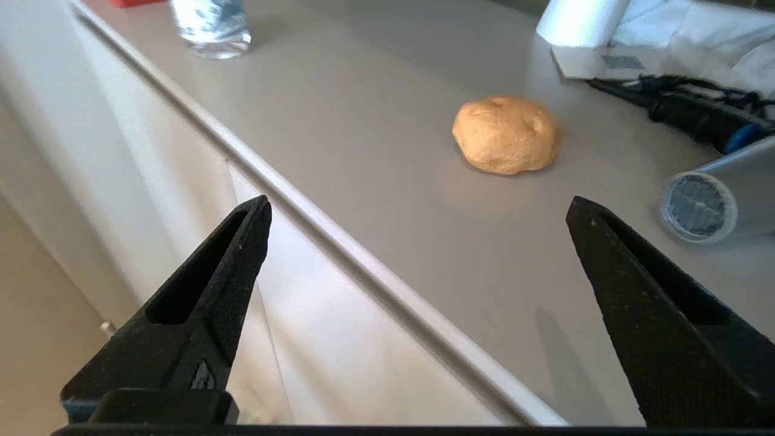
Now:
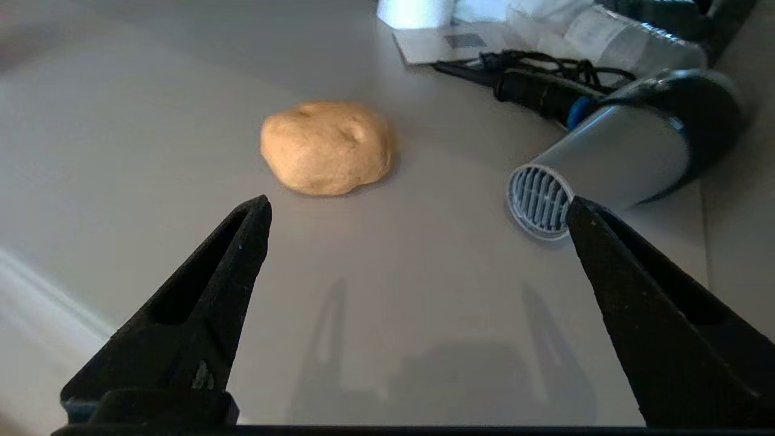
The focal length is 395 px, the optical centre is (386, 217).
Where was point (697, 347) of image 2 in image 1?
on the gripper
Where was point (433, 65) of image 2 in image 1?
[589, 82]
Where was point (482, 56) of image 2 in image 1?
[641, 77]
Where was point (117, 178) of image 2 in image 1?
[340, 134]
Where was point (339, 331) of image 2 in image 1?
[510, 272]
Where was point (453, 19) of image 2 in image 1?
[610, 41]
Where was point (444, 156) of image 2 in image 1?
[598, 160]
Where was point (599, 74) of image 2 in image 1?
[769, 106]
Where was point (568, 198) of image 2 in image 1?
[725, 207]
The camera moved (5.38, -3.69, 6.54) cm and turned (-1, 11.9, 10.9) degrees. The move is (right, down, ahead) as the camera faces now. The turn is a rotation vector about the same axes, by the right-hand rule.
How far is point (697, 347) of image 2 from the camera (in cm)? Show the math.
In image 1: it moves with the camera, so can't triangulate
Depth ≈ 7.2 cm
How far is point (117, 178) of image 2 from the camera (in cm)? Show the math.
In image 1: (340, 134)
Lens distortion: small
Without the rotation = (340, 134) rotated by (1, -11.9, -10.9) degrees = (237, 141)
Shift in x = 237 - 117 = 120 px
Pixels from centre = 237 - 386 = -149 px
Depth = (focal length × move right - pixels from centre × move ahead) / shift = (395 × 5.38 - (-149) × 6.54) / 120 = (2125.1 - (-974.46)) / 120 = 3099.56 / 120 = 25.8 cm
